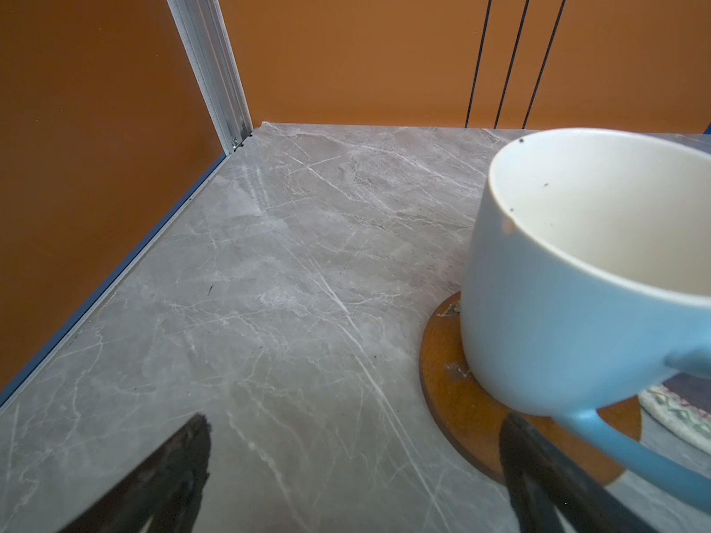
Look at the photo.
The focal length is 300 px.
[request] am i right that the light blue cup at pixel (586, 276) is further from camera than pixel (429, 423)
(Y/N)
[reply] N
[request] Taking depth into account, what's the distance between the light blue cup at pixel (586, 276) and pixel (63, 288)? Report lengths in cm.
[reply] around 37 centimetres
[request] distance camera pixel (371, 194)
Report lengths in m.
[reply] around 0.30 metres
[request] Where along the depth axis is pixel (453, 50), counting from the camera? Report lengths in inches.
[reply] around 14 inches
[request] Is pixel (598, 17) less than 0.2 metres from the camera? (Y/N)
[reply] N
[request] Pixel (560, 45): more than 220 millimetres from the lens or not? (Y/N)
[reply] Y
